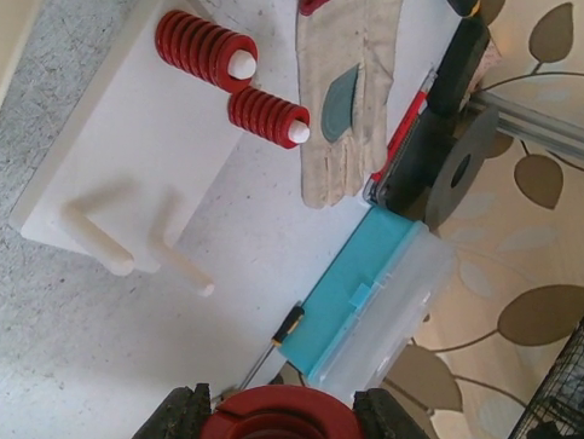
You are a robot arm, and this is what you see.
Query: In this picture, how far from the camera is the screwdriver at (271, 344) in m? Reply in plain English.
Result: From where the picture was taken, the screwdriver at (271, 344) is about 0.647m away.
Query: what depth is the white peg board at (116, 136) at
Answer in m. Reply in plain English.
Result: The range from the camera to the white peg board at (116, 136) is 0.276m.
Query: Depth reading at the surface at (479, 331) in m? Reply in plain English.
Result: Looking through the camera, the surface at (479, 331) is about 0.734m away.
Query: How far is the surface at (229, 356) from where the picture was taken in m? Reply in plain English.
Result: The surface at (229, 356) is at a depth of 0.559m.
